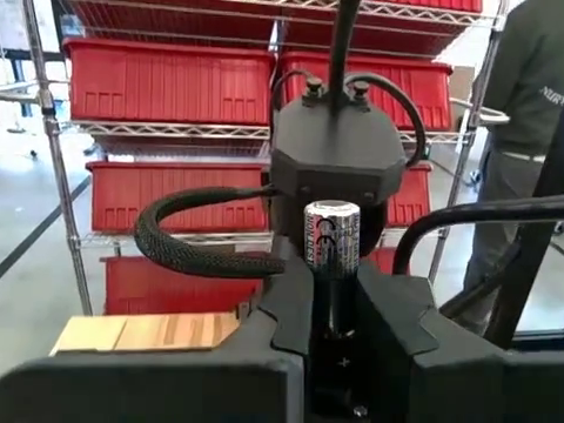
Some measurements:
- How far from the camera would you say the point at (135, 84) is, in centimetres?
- Roughly 90.6 cm.
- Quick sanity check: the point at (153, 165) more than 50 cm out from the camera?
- yes
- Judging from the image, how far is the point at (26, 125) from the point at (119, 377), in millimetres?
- approx 4180 mm
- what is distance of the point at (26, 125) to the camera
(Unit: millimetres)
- Approximately 3467 mm.
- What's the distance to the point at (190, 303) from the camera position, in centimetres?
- It's 123.4 cm away.
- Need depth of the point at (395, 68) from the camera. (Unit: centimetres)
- Looks like 102.5 cm.
